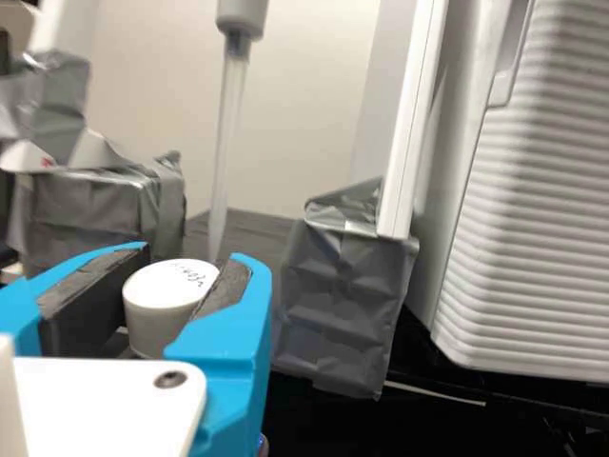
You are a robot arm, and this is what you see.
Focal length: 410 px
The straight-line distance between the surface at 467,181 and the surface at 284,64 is 0.562 meters.
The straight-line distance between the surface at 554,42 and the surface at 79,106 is 0.332 meters.
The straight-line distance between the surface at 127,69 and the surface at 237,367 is 0.857 meters.
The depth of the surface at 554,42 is 0.225 meters.
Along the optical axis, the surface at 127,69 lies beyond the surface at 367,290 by 0.515 meters.
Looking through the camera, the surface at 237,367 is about 0.071 meters away.
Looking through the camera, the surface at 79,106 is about 0.335 meters away.
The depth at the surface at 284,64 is 0.748 meters.
